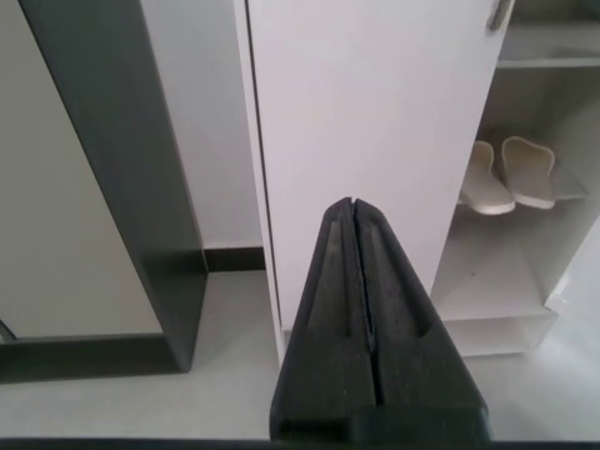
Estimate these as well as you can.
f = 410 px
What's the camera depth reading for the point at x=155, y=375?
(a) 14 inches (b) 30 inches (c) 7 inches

b

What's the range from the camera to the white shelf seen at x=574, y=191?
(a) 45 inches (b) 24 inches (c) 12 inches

b

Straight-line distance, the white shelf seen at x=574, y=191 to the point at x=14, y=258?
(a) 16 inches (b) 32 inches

b

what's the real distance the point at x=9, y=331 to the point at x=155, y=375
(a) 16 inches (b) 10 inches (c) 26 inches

b

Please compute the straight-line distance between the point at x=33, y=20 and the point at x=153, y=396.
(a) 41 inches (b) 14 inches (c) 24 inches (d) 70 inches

c

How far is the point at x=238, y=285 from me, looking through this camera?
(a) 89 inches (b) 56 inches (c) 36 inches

c

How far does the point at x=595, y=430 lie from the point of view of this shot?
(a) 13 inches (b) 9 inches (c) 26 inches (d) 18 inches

c

